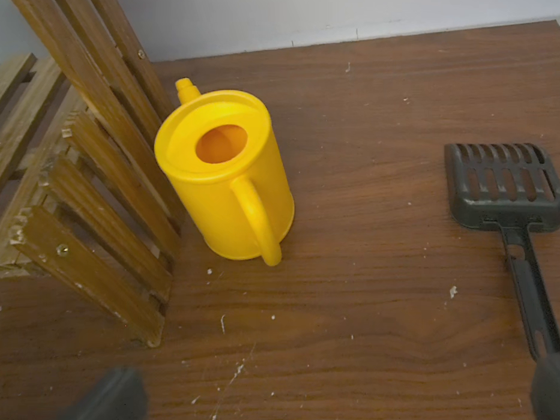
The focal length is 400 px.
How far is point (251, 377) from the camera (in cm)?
31.9
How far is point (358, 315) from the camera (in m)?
0.339
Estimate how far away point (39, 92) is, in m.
0.327
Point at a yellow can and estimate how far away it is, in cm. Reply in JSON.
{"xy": [224, 170], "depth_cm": 30.0}
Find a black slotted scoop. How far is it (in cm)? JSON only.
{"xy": [507, 183], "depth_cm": 35.7}
